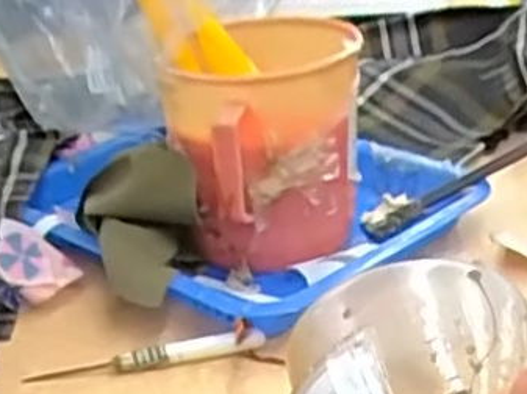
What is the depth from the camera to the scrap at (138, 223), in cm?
54.1
